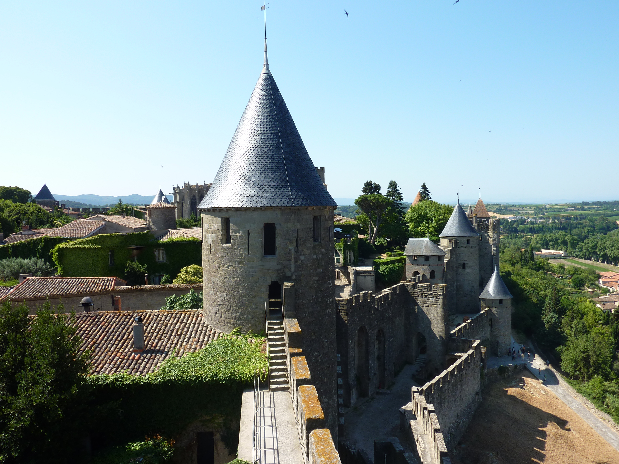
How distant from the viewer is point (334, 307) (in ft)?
51.4

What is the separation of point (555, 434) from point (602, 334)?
28.9 metres

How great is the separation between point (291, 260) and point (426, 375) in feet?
64.0

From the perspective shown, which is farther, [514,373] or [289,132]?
[514,373]

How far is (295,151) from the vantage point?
49.1ft

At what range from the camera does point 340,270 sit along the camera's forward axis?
41.4 metres

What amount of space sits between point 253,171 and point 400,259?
115ft

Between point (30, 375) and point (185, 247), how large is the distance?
26.1m

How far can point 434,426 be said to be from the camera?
17.0m

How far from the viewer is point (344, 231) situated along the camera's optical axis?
5491 centimetres

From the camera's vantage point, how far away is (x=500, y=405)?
2756 cm

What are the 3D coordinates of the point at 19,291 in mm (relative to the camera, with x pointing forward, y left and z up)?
(23844, 16869, -3494)

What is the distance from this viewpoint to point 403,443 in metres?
19.6

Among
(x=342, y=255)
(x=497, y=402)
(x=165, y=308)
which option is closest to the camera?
(x=165, y=308)

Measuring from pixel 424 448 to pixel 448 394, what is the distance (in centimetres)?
472

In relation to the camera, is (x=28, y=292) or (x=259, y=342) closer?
(x=259, y=342)

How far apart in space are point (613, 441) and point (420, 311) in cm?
1489

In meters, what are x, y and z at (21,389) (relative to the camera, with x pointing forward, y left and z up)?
(9.78, 6.89, -3.77)

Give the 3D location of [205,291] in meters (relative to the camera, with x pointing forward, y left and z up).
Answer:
(15.24, 3.87, -2.23)

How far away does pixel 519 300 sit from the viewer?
160 feet

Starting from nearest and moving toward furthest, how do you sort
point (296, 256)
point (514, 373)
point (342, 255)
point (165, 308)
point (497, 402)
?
point (296, 256) < point (165, 308) < point (497, 402) < point (514, 373) < point (342, 255)

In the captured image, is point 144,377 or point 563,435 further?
point 563,435

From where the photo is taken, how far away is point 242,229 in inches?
545
